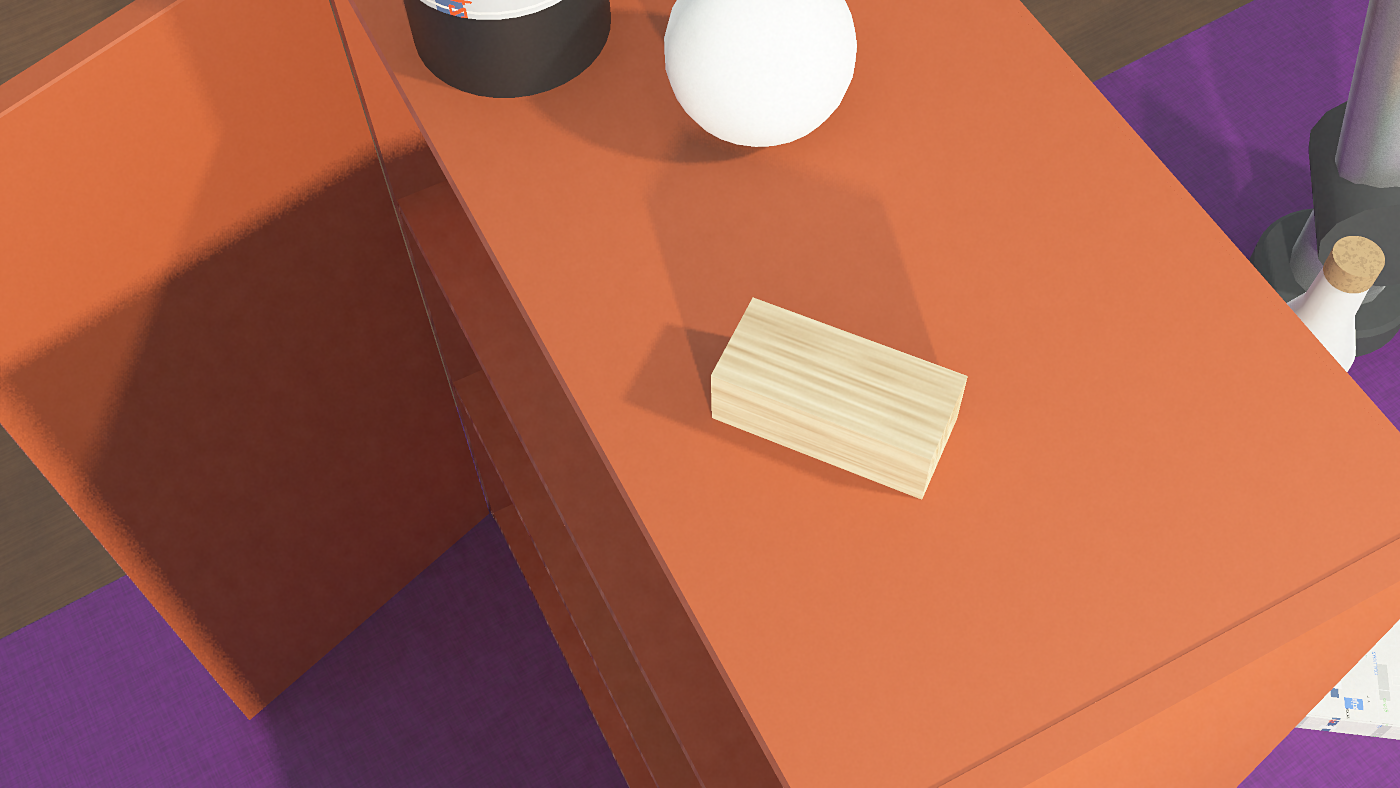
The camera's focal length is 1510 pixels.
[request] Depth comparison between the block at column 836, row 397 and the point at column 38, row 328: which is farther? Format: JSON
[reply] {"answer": "point at column 38, row 328"}
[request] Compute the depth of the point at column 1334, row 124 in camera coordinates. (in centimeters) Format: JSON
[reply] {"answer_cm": 104.5}
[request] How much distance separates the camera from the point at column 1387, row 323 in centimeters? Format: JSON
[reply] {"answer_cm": 109.7}
